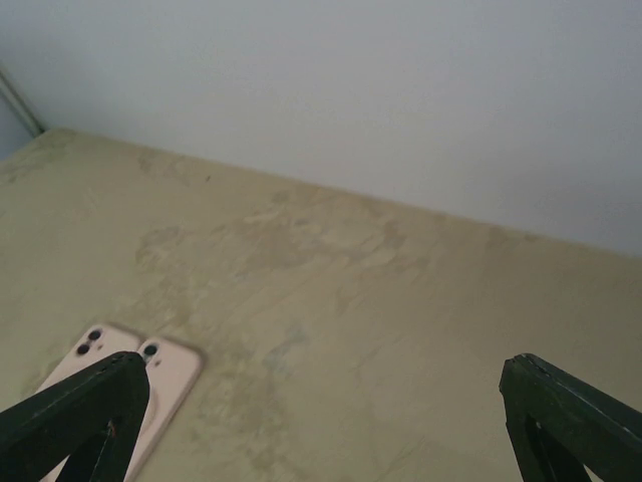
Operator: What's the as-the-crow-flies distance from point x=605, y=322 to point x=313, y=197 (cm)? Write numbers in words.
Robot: thirty-seven centimetres
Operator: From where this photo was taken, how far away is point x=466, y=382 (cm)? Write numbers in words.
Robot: thirty-six centimetres
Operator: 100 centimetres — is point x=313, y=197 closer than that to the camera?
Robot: yes
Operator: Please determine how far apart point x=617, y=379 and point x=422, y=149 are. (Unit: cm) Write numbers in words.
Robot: twenty-nine centimetres
